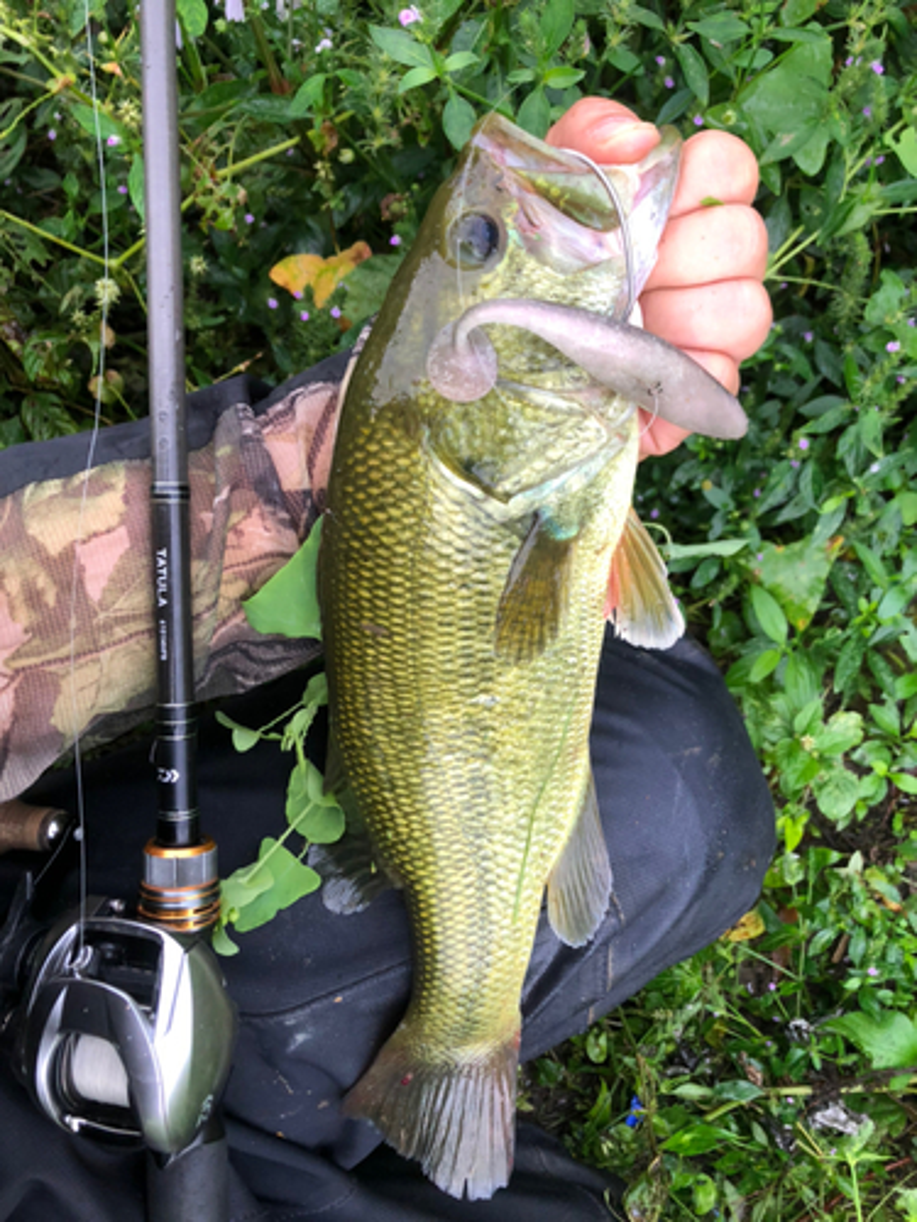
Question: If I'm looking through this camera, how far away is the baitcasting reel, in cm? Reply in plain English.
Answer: Estimated at 35.6 cm.

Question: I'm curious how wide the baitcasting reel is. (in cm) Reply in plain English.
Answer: I'd put it at 7.0 cm.

